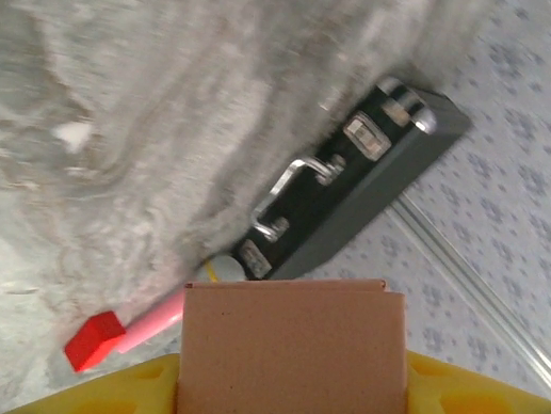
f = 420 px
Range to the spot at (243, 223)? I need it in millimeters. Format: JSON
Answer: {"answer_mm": 473}
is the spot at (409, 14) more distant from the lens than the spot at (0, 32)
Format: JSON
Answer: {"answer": true}
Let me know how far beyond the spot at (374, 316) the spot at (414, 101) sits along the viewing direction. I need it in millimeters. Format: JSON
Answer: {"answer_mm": 301}
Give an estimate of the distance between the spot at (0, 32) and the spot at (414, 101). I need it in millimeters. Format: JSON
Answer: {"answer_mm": 315}
